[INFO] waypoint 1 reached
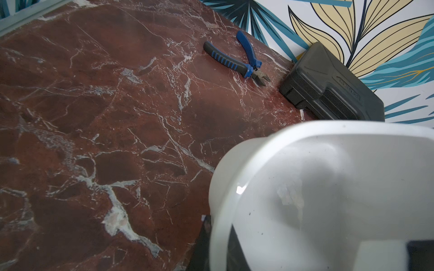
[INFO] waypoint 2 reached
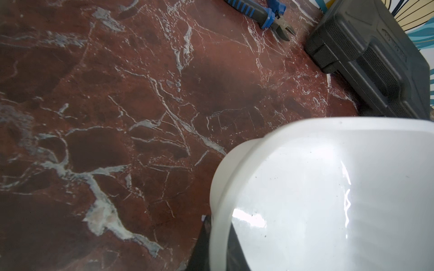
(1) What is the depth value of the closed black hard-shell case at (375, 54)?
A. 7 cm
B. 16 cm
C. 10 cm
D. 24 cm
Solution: D
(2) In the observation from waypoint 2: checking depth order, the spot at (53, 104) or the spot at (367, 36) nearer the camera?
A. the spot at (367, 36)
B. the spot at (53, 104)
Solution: B
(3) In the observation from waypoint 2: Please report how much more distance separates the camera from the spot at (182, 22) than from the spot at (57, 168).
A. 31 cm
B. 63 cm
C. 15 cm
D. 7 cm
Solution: D
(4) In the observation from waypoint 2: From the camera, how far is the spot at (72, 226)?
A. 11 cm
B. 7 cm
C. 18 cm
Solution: A
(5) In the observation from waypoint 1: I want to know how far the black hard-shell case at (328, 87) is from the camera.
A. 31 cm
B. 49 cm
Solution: A
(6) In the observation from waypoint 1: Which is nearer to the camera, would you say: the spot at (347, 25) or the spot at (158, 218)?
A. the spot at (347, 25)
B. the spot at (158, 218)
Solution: B
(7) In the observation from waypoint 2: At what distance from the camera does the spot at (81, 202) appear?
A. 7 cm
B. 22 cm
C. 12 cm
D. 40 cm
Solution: C
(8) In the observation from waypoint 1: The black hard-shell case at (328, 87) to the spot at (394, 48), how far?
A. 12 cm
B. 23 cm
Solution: B
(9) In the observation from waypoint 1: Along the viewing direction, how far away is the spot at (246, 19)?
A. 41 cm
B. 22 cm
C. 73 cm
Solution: A
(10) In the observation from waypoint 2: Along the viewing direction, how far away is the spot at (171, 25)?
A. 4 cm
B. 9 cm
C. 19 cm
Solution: C
